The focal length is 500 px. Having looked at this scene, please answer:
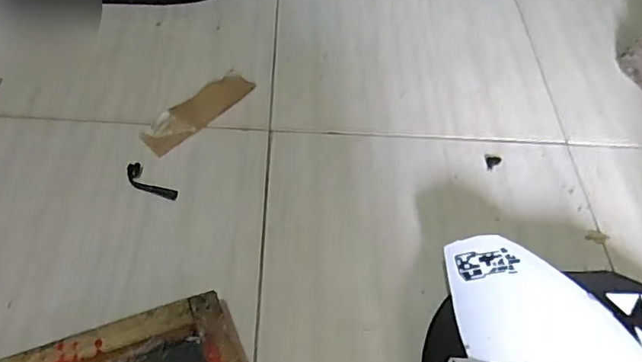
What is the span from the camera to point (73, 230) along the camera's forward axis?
56.5cm

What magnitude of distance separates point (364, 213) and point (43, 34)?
58.1cm

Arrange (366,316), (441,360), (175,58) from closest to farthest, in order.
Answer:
(441,360) < (366,316) < (175,58)

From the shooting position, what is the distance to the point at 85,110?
0.70m

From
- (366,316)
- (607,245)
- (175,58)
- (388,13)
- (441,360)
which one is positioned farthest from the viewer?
(388,13)

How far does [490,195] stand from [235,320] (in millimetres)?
352

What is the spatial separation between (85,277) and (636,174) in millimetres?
690

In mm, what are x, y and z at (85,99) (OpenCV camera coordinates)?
(-345, -120, 707)

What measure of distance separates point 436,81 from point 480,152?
0.456 feet

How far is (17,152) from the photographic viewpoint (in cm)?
63.0

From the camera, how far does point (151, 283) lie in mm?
533

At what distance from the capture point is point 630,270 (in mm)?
614

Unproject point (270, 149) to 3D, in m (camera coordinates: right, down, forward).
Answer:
(-0.069, -0.041, 0.674)

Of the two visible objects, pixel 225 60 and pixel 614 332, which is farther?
pixel 225 60

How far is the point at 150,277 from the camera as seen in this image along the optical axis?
0.54 m

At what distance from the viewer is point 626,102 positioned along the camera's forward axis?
78.1 centimetres

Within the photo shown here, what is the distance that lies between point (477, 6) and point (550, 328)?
0.57 metres

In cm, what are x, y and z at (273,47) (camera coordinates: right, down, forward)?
(-7.8, -20.8, 79.9)

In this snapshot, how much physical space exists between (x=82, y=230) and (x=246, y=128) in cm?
25.5

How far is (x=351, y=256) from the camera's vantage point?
58.4cm

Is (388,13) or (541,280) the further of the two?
(388,13)

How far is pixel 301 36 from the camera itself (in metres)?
0.81
